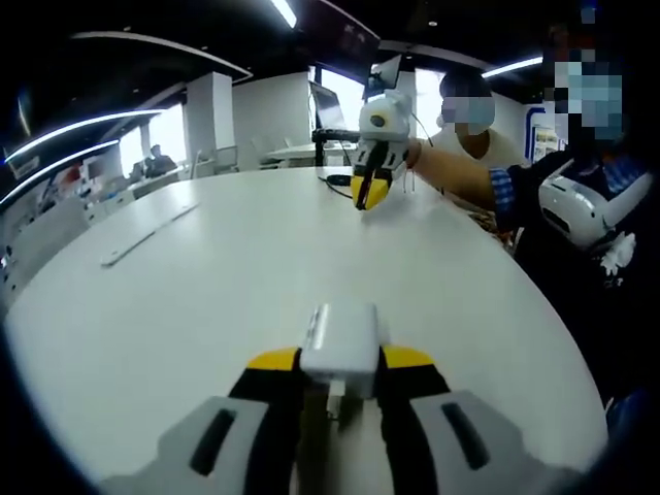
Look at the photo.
Find the depth of the spot at x=266, y=318. Measure in inches.

Approx. 6.0 inches

Which is at a greater distance from the camera, the spot at x=438, y=105 or the spot at x=387, y=212?

The spot at x=438, y=105

Can you tell if the spot at x=332, y=170 is closer to the camera than the spot at x=293, y=278? Yes or no?

No

Which is nearer to the camera, would you say: the spot at x=382, y=319 or the spot at x=298, y=159?

The spot at x=382, y=319

